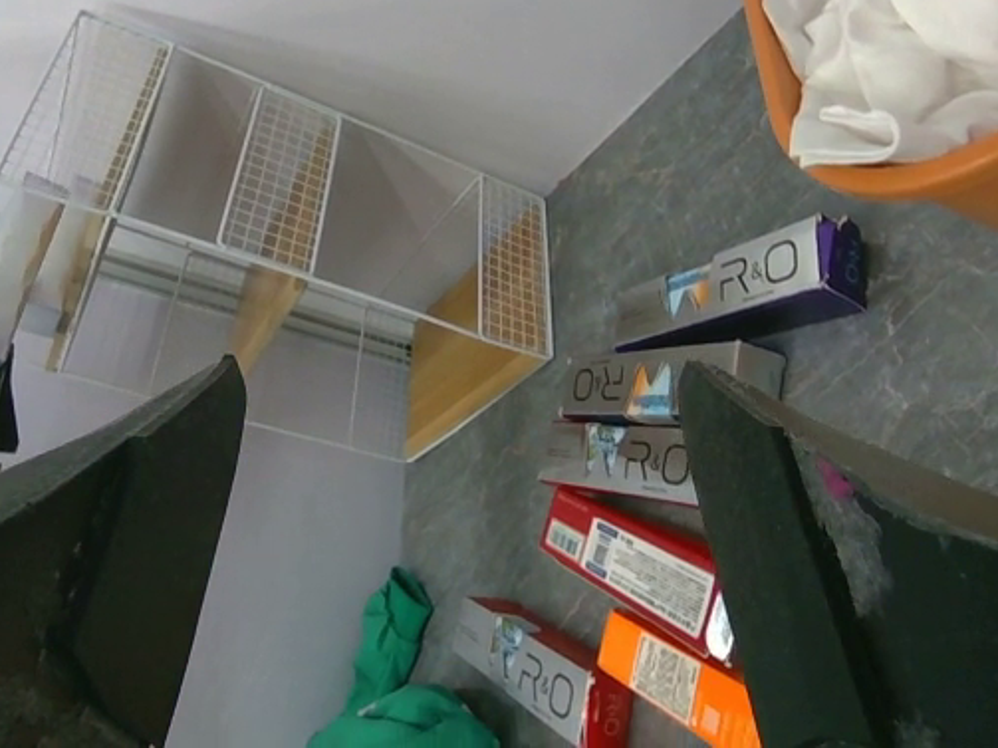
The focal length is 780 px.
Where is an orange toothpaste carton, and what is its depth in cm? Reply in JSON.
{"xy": [661, 669], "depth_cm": 46.3}
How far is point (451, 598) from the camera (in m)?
0.77
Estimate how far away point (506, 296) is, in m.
0.77
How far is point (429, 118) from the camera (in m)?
0.76
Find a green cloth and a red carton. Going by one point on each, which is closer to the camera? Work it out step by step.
Green cloth: at (387, 713), depth ≈ 63.2 cm
Red carton: at (657, 568), depth ≈ 48.3 cm
Depths: 48.3 < 63.2
Closer: red carton
